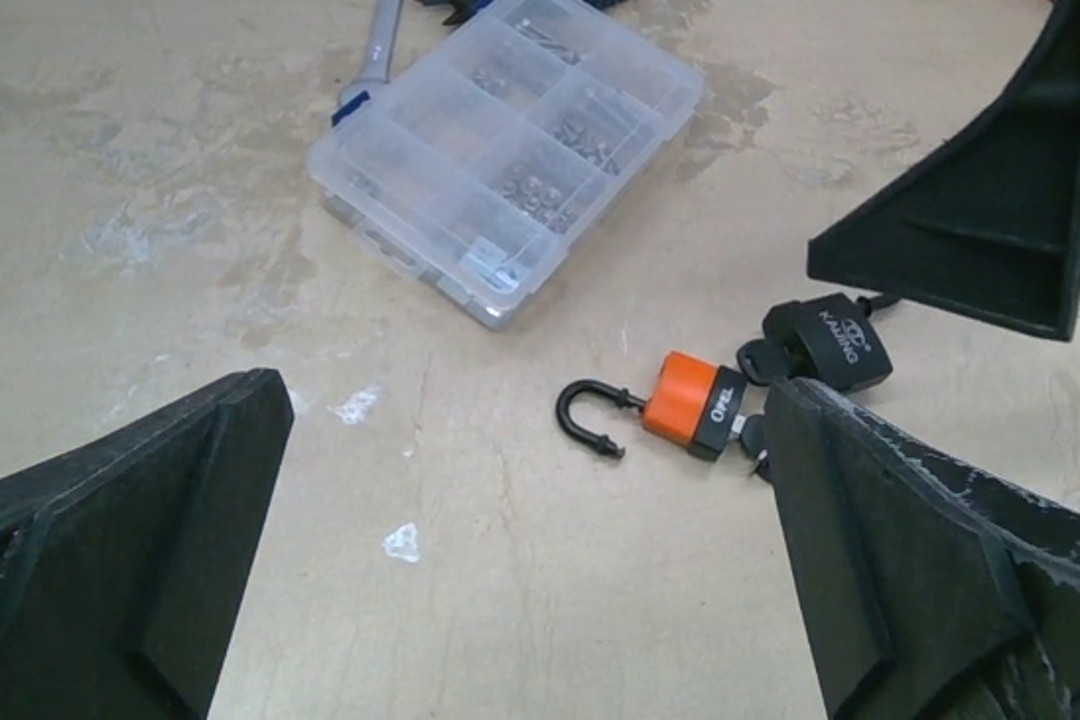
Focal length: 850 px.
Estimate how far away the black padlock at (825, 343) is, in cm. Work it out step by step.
Actual size ≈ 6.9 cm
Opposite edges: (749, 343), (879, 343)
Size in the image = 879 − 749 = 130 px
Depth = focal length × actual size ÷ size in the image = 850 × 6.9 ÷ 130 = 45.1 cm
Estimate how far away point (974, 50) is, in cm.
63.3
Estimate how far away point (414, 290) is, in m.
0.446
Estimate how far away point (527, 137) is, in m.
0.462
